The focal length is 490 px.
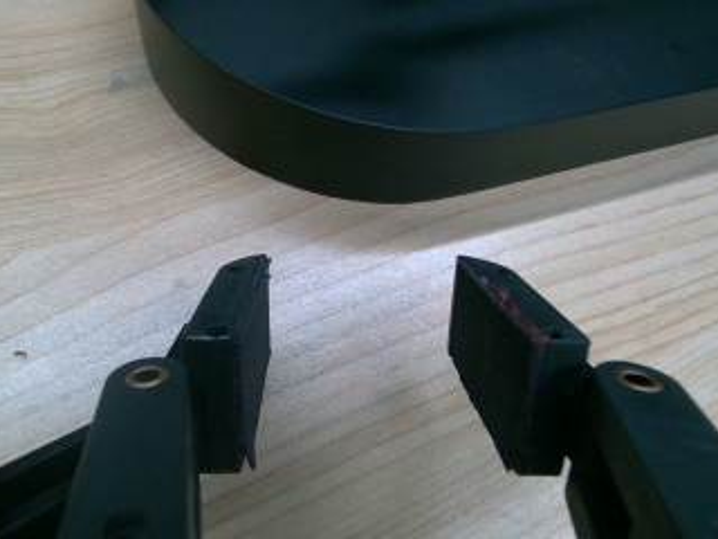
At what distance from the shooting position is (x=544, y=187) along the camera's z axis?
161mm

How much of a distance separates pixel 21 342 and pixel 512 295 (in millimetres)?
105

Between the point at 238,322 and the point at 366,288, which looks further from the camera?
the point at 366,288

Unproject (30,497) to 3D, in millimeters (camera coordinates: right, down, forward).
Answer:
(-41, 29, 57)

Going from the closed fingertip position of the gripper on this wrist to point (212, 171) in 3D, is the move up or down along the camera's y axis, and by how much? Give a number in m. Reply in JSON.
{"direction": "up", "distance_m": 0.036}

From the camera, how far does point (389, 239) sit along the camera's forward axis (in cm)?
13.9

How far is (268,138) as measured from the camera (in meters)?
0.127

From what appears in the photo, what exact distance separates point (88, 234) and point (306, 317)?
60 mm

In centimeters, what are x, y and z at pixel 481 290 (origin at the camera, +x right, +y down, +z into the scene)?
(2.2, 0.4, 9.0)

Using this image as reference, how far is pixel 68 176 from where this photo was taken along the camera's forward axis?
126 millimetres

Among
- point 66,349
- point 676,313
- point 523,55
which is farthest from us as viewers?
point 523,55

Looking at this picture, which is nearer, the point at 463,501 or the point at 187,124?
the point at 463,501

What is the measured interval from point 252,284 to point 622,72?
180 mm

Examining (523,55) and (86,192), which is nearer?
(86,192)

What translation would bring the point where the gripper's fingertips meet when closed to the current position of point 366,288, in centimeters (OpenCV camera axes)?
(0.3, -0.3, 1.6)

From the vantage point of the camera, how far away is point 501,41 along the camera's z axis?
0.190 m

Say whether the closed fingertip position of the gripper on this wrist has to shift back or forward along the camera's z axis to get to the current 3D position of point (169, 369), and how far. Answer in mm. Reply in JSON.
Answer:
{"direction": "back", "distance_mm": 47}

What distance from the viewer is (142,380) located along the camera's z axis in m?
0.066

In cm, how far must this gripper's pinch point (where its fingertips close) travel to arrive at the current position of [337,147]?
4.0

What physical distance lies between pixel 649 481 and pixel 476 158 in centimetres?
9.6

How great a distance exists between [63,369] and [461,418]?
0.092m

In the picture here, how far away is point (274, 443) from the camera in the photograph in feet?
0.348

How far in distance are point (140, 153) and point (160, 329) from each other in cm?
5.5

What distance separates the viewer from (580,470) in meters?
0.072

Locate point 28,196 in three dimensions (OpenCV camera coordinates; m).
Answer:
(-0.087, -0.019, 0.121)

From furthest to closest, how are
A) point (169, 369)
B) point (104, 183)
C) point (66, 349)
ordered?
point (104, 183), point (66, 349), point (169, 369)

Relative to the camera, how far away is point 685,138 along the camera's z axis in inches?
7.22
